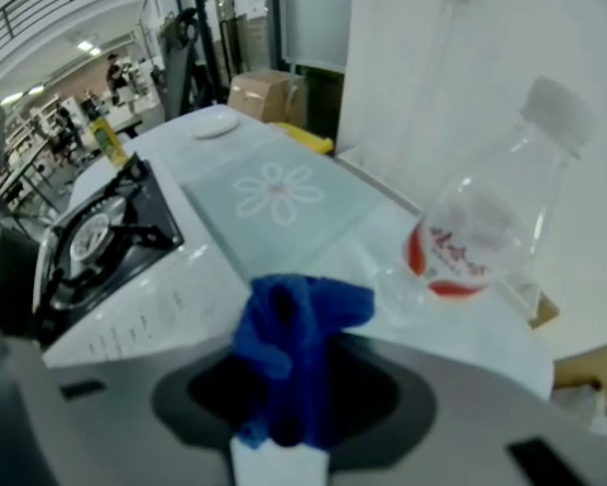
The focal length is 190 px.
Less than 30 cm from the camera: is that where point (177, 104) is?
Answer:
No.
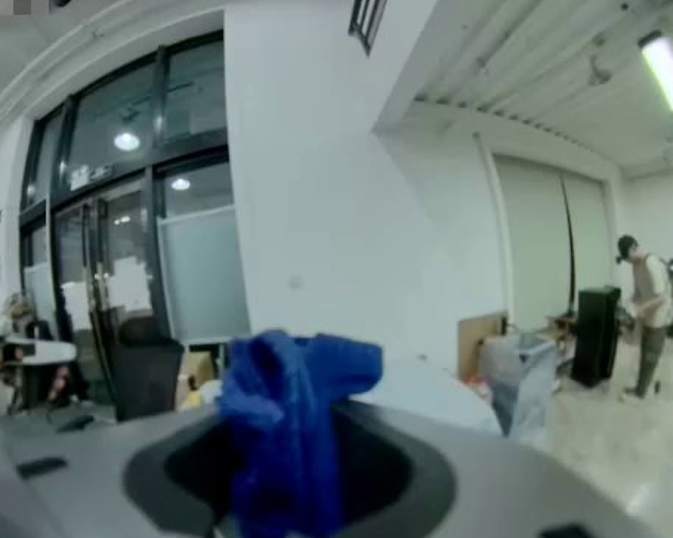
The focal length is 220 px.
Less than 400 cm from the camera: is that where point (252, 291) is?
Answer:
Yes.
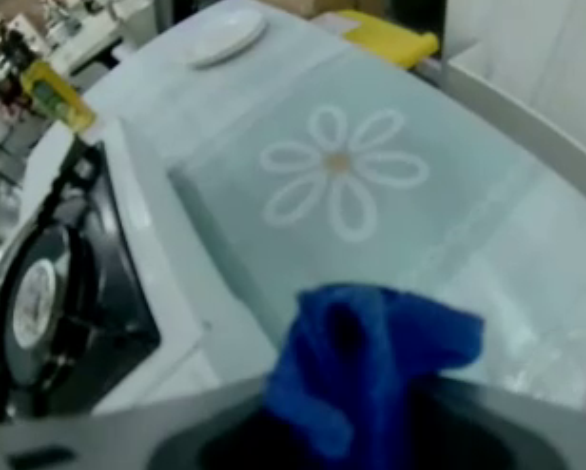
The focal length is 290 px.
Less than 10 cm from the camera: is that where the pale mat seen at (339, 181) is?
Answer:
No.
